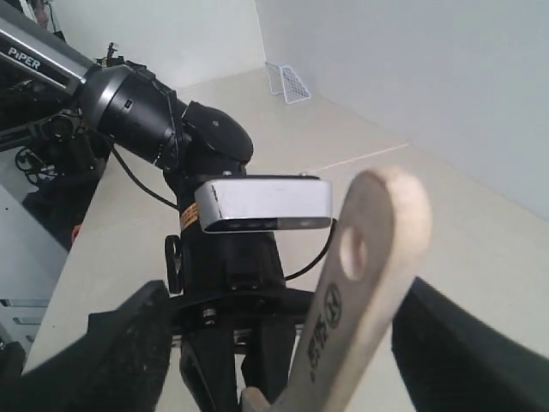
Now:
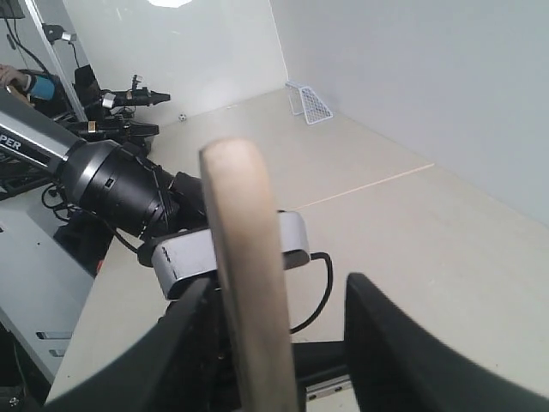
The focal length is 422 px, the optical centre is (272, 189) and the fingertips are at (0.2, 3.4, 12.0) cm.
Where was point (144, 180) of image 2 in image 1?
[160, 105]
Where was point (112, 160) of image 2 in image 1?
[130, 83]
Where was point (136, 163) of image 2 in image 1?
[153, 87]
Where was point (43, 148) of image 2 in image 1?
[63, 69]
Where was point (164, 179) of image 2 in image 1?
[177, 107]
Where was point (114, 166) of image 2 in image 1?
[132, 89]
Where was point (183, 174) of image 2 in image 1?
[195, 103]
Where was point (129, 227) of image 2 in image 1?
[145, 152]
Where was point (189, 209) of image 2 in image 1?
[200, 143]
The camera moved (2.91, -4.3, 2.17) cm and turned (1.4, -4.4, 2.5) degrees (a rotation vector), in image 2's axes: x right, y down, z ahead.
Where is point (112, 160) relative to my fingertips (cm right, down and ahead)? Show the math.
Match in image 1: (130, 83)
Lens distortion: small
With the camera's turn undone = (130, 83) rotated by (-1.4, 4.4, -2.5) degrees = (162, 102)
Disparity in y = 102 − 160 = -58 px
Pixels from centre = 102 − 189 = -87 px
Depth = (focal length × move down − pixels from centre × move ahead) ÷ disparity = (422 × (-4.3) − (-87) × 2.17) ÷ (-58) = (-1814.6 − (-188.79)) ÷ (-58) = -1625.81 ÷ (-58) = 28.0 cm
Right of the camera = (x − centre x) × depth ÷ focal length = (112 − 272) × 28.0 ÷ 422 = -10.6 cm
Down from the camera = (y − centre y) × depth ÷ focal length = (160 − 189) × 28.0 ÷ 422 = -1.9 cm
From the fingertips = (right, down, depth) − fingertips = (-10.6, -1.9, 28.0) − (0.2, 3.4, 12.0) = (-10.8, -5.3, 16.0) cm
Between the fingers? no
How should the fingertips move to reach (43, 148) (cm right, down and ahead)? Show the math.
Match in image 1: (63, 69)
Lens distortion: small
With the camera's turn undone = (63, 69) rotated by (-1.4, 4.4, -2.5) degrees = (99, 92)
Disparity in x = 99 − 43 = 56 px
Pixels from centre = 99 − 272 = -173 px
Depth = (focal length × move right − pixels from centre × move ahead) ÷ disparity = (422 × 2.91 − (-173) × 2.17) ÷ 56 = (1228.02 − (-375.41)) ÷ 56 = 1603.43 ÷ 56 = 28.6 cm
Right of the camera = (x − centre x) × depth ÷ focal length = (43 − 272) × 28.6 ÷ 422 = -15.5 cm
Down from the camera = (y − centre y) × depth ÷ focal length = (148 − 189) × 28.6 ÷ 422 = -2.8 cm
From the fingertips = (right, down, depth) − fingertips = (-15.5, -2.8, 28.6) − (0.2, 3.4, 12.0) = (-15.7, -6.2, 16.6) cm
Between the fingers? no
